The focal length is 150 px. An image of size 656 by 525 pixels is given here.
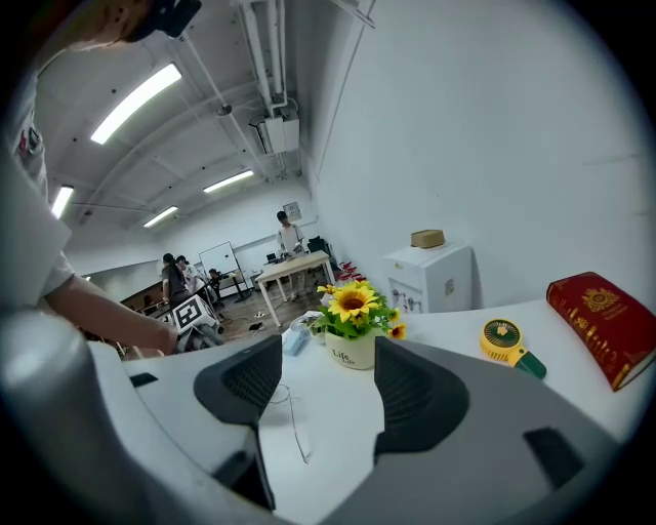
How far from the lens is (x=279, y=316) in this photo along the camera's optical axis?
249.8 centimetres

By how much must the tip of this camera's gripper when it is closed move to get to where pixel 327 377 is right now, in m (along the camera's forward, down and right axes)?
(0.167, 0.189, 0.010)

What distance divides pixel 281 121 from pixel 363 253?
8.063ft

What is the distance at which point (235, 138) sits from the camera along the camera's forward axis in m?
2.590

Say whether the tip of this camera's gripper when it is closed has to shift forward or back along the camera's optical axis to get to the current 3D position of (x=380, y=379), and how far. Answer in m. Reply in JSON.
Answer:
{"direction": "back", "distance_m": 0.031}

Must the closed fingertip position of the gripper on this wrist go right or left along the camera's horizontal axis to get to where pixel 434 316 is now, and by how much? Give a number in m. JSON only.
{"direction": "right", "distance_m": 0.291}

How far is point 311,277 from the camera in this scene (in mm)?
4084

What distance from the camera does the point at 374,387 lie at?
216 millimetres

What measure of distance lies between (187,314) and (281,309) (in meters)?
2.721

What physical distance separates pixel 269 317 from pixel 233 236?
3.395 metres

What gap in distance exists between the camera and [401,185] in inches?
33.35

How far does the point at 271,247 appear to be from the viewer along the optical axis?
4.902m

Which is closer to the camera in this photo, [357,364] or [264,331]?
[357,364]

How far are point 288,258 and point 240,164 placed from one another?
303.8 centimetres

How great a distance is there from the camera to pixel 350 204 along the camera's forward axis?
6.055 feet

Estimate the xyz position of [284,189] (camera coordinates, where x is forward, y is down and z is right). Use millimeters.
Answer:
(4799, -2349, -1385)

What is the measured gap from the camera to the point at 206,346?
22.1 cm

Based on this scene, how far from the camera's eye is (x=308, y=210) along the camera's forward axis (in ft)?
16.480

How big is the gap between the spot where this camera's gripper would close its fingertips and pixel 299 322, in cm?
38.2

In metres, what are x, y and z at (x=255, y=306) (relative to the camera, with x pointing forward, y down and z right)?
(3.301, 1.062, -1.614)

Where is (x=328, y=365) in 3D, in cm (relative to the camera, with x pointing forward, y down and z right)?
(30.6, 23.5, 0.5)

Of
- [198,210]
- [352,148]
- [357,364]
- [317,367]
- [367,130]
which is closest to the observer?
[357,364]

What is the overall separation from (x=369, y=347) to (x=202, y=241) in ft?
19.530

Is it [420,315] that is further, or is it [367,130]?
[367,130]

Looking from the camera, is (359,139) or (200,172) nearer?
(359,139)

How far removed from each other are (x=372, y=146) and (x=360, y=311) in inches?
47.14

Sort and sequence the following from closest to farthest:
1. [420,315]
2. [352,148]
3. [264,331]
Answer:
[420,315] → [352,148] → [264,331]
